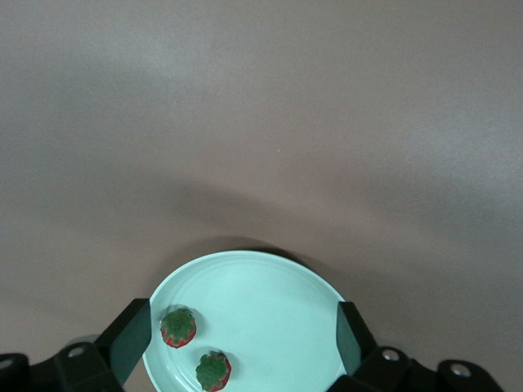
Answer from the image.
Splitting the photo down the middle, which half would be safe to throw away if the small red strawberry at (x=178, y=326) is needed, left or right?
right
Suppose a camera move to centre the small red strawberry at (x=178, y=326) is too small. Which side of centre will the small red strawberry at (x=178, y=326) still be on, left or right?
left
